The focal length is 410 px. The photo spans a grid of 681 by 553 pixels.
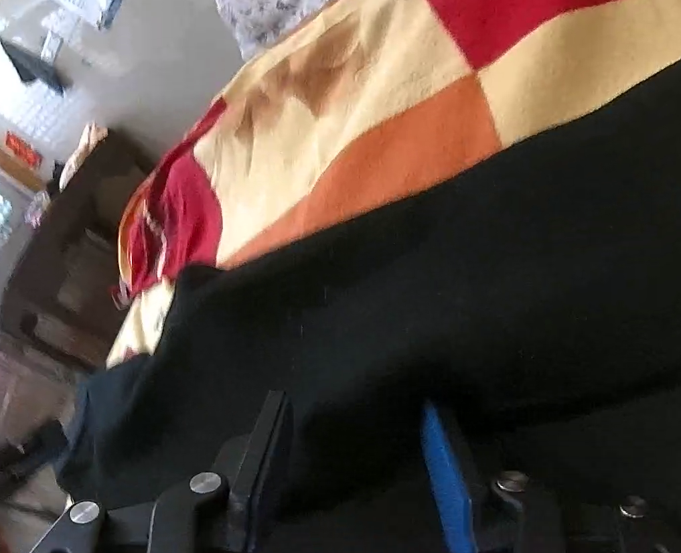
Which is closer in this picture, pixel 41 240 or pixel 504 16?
pixel 504 16

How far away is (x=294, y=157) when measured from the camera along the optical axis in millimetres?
302

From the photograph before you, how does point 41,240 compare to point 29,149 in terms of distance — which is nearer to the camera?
point 41,240

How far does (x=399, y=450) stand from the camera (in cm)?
12.5

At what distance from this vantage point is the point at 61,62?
1.332 meters

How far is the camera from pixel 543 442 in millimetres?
101

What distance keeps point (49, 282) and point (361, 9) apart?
155.0cm

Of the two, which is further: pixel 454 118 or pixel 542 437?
pixel 454 118

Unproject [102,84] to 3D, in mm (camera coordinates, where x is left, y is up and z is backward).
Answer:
(1029, 848, -1434)

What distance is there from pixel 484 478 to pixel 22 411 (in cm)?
246.7

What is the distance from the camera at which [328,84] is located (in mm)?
274

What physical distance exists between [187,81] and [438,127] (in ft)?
4.990

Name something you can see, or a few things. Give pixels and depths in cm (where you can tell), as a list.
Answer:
- blanket (411, 92): 22.1 cm
- pants (578, 240)

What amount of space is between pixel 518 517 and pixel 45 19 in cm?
202.5

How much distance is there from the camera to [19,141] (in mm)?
1747

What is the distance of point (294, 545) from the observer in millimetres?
132

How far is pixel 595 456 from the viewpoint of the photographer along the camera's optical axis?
90 millimetres

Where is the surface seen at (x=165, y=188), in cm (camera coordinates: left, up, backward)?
(20.2, 10.4, -44.1)
